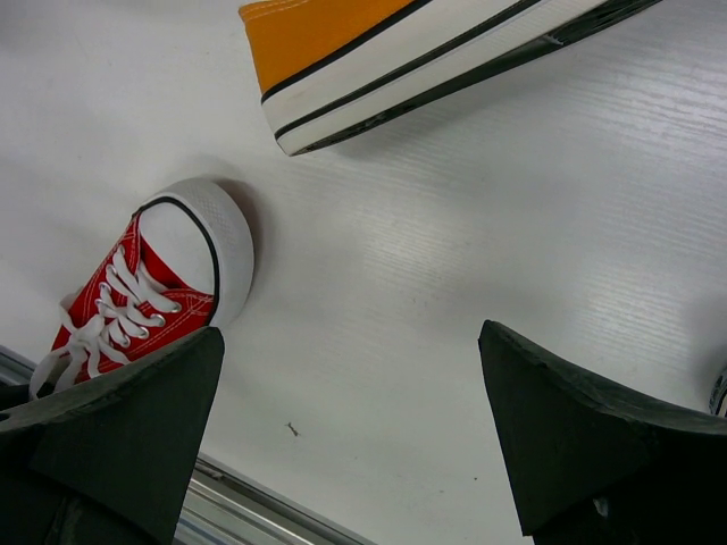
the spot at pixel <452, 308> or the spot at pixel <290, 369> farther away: The spot at pixel <290, 369>
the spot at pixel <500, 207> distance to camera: 22.6 cm
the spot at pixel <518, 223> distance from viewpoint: 22.5 cm
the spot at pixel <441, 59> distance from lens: 14.9 cm
